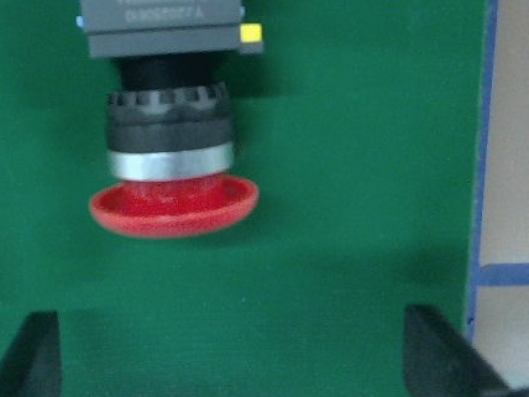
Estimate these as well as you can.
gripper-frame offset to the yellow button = Right by 0.1 inches / up by 3.1 inches / back by 0.6 inches
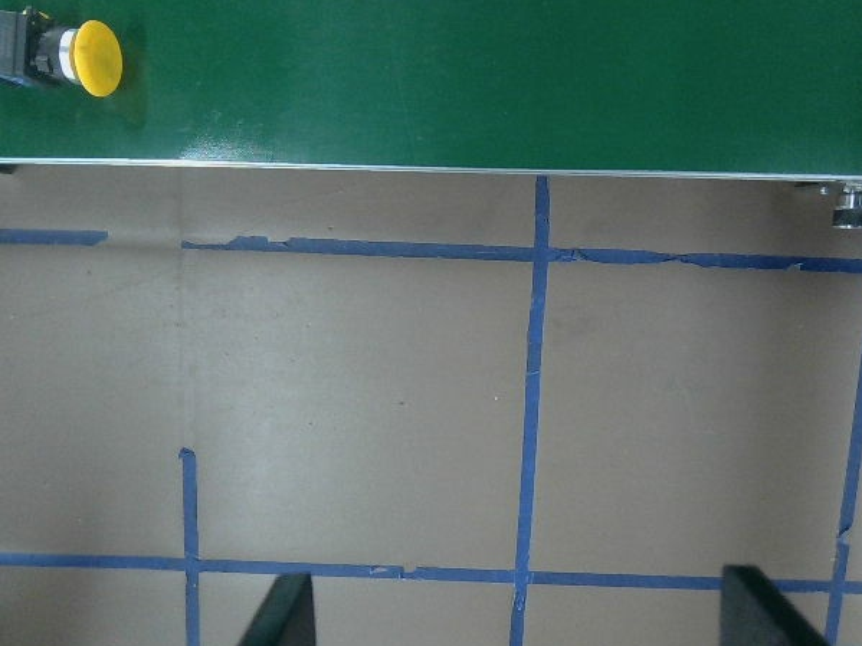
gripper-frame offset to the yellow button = Left by 8.5 inches / up by 7.7 inches / forward by 9.0 inches
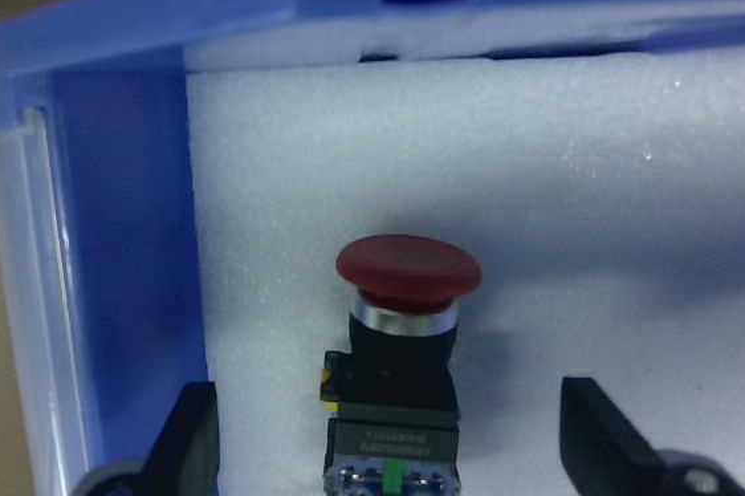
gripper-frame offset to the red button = Right by 0.2 inches / up by 1.3 inches / forward by 0.1 inches
